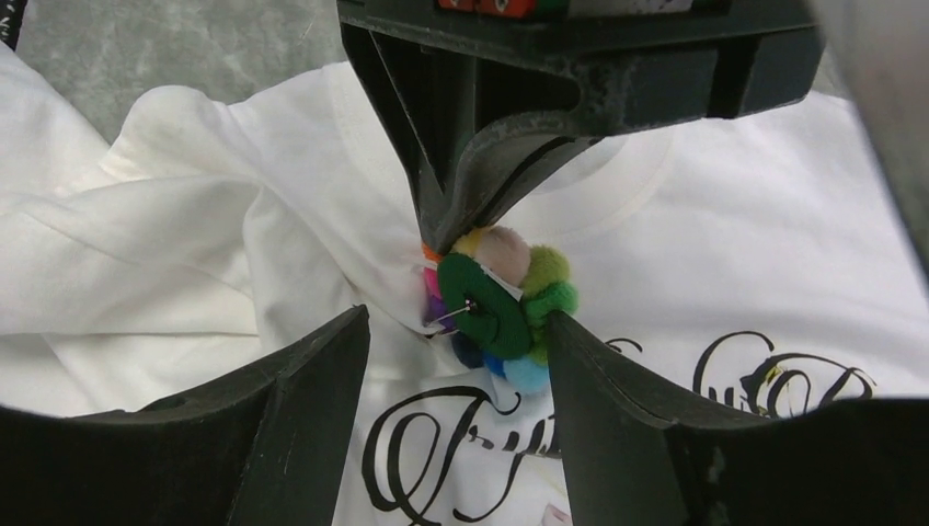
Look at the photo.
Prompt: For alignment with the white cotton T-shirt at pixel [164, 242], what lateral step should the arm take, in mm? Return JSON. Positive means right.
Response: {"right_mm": -102}

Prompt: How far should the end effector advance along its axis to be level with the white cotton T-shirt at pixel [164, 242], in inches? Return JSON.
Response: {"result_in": 1.1}

